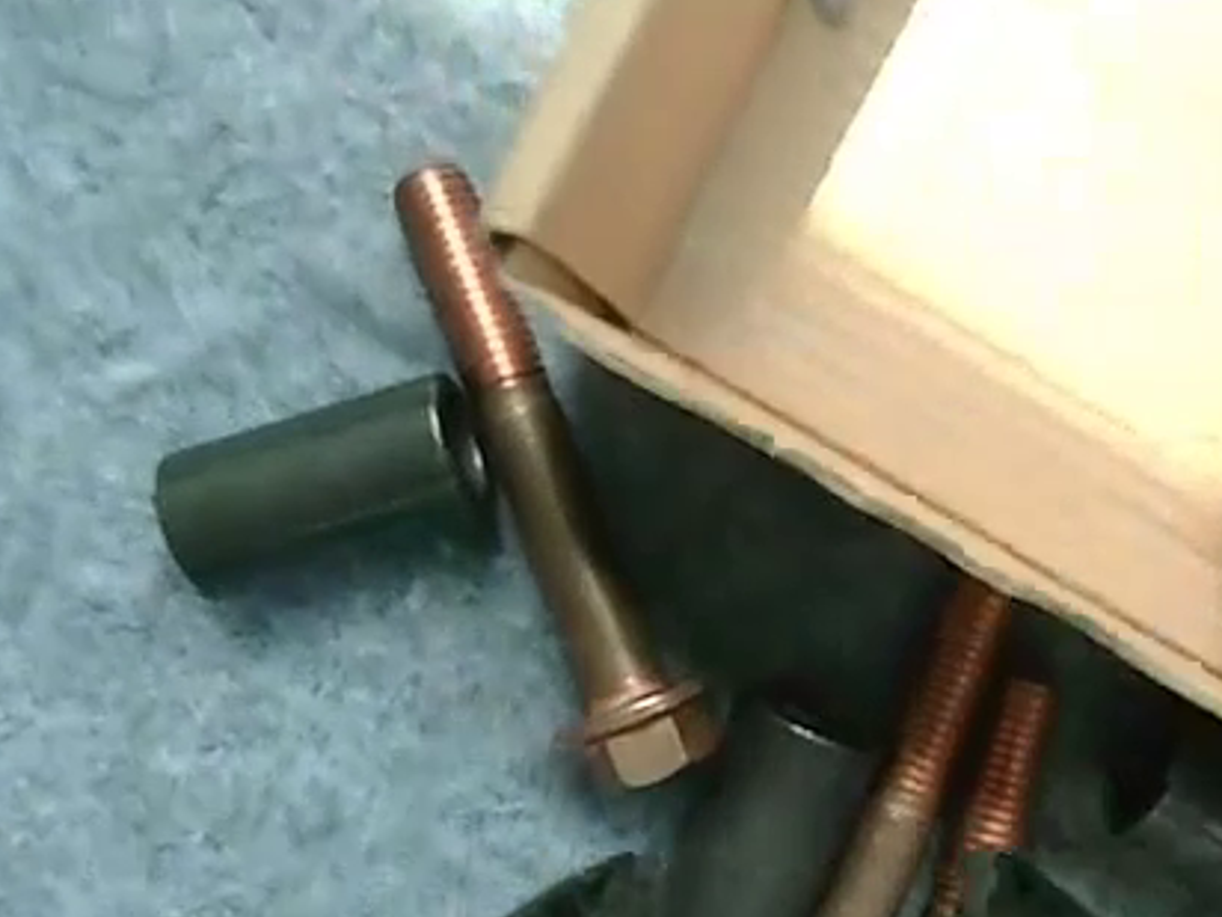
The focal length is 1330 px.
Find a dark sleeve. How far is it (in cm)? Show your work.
Location: (324, 479)
Endpoints: (167, 540), (480, 451)
Apparent size = sqrt((480 - 167)^2 + (540 - 451)^2) = 325 px
Actual size ≈ 3.6 cm
Depth = focal length * actual size / apparent size = 1330 * 3.6 / 325 = 14.7 cm
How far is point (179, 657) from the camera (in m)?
0.167
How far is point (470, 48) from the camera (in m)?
0.158
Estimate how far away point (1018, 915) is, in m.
0.123
